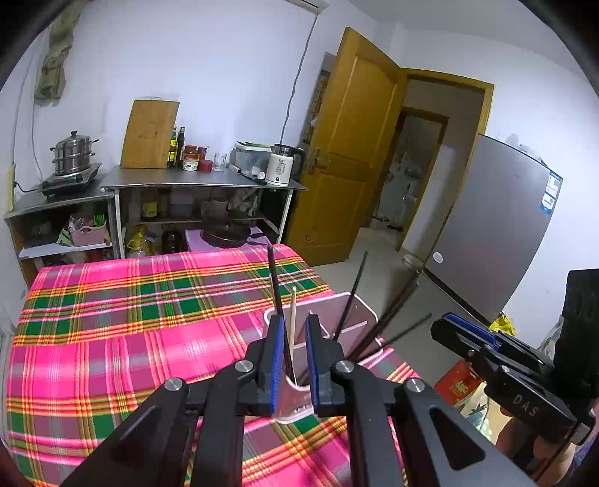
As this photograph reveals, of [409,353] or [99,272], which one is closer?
[99,272]

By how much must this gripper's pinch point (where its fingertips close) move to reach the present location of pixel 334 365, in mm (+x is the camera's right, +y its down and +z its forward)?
(14, 3, -52)

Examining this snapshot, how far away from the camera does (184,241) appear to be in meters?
1.43

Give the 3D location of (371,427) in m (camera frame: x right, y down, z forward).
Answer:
(0.021, 0.047, 0.050)

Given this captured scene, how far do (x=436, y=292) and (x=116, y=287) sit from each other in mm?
1276

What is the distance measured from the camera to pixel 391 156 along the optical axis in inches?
119.84

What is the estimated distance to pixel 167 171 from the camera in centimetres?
113.5

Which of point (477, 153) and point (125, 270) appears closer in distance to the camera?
point (125, 270)

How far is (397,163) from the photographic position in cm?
326.7

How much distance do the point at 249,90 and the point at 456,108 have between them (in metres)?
2.51

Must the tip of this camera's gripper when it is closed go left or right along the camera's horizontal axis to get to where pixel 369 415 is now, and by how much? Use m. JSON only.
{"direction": "right", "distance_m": 0.022}

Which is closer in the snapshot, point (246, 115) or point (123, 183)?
point (123, 183)

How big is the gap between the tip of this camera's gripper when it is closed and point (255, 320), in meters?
0.31

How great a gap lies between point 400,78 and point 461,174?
1434mm

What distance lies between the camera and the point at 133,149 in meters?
1.03

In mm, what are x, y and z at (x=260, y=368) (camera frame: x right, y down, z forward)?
(-14, 40, 80)

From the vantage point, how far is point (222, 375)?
73 mm

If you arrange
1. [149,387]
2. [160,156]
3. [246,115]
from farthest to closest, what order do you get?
[246,115] → [160,156] → [149,387]

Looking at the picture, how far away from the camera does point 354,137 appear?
149.6 cm

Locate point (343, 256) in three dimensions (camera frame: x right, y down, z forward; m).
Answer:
(0.463, -0.053, 2.265)

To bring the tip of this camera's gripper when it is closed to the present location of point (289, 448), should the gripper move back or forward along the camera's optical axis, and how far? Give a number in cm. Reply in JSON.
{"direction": "forward", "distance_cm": 10.2}

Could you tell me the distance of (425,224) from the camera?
2663 mm

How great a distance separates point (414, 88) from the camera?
224.8 cm

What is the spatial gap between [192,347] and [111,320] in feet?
0.55

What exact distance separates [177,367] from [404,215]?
13.445 feet

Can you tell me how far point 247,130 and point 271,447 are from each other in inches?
67.08

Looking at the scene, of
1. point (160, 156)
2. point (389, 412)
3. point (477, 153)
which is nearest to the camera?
point (389, 412)
